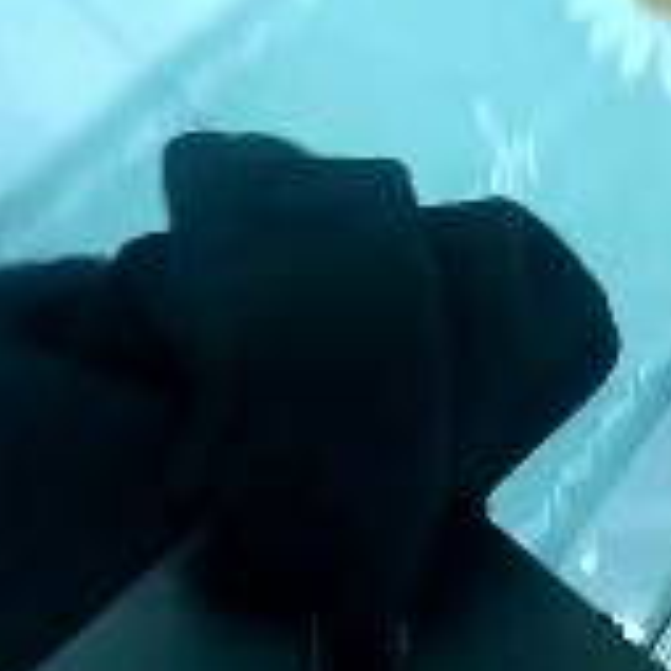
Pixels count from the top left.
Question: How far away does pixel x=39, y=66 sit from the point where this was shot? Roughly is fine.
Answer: 47 centimetres

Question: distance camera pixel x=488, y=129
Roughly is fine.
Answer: 55 centimetres

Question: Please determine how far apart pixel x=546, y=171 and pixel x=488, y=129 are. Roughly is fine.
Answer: 3 centimetres

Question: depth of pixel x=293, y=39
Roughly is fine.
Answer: 52 centimetres

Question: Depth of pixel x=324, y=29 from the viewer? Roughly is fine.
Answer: 53 centimetres

